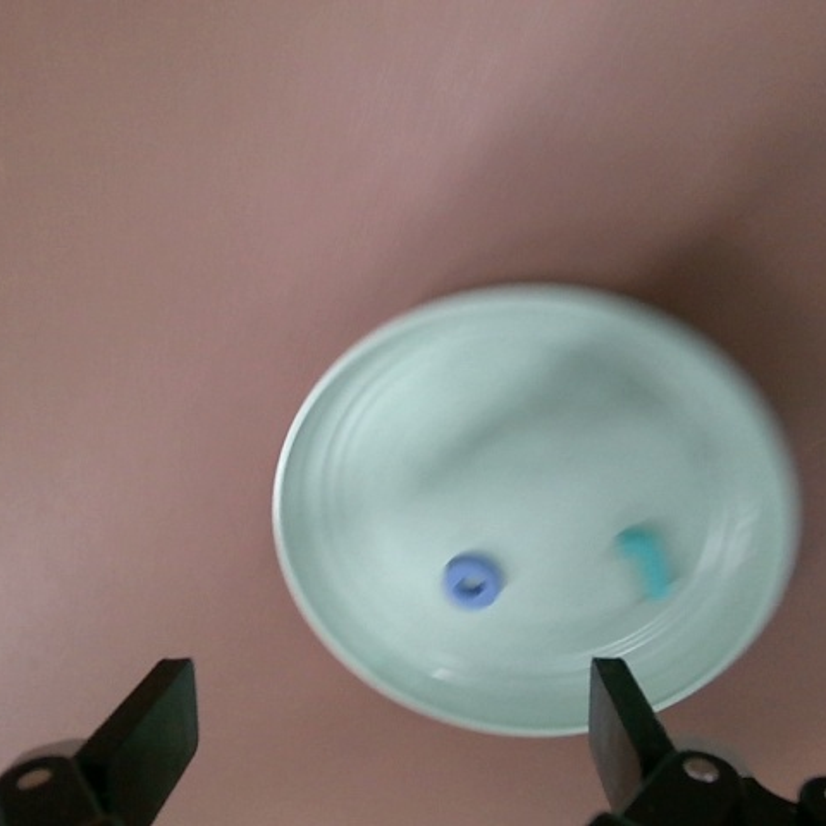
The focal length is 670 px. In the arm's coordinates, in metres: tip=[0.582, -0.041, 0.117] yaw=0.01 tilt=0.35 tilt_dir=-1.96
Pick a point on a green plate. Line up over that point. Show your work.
Green plate: pixel (398, 415)
Spot straight below the gripper: (450, 459)
Offset right in the image ≈ -0.021 m
Offset up in the image ≈ 0.019 m
Image right, in the arm's axes = (cos(yaw), sin(yaw)) = (cos(0.01), sin(0.01)) = (1.000, 0.010)
Image up, in the arm's axes = (-sin(yaw), cos(yaw)) = (-0.010, 1.000)
Move = offset right * image right + offset up * image up = -0.021 * (1.000, 0.010) + 0.019 * (-0.010, 1.000) = (-0.021, 0.019) m
New position = tip + move = (0.582, -0.041) + (-0.021, 0.019) = (0.561, -0.022) m
Length of the move = sqrt((-0.021)^2 + 0.019^2) = 0.028 m
Lined up before moving (within 0.02 m)? 0.028 >= 0.02, so no
